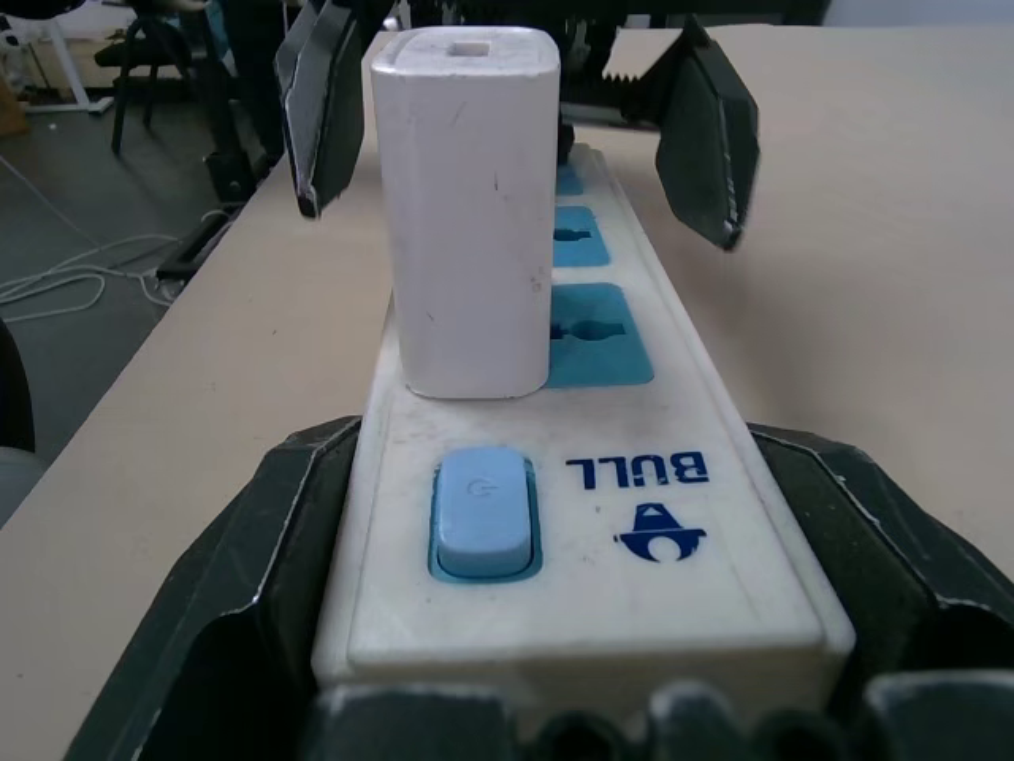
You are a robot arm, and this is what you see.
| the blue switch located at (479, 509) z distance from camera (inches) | 2.9 |
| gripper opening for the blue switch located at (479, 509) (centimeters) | 1.1 |
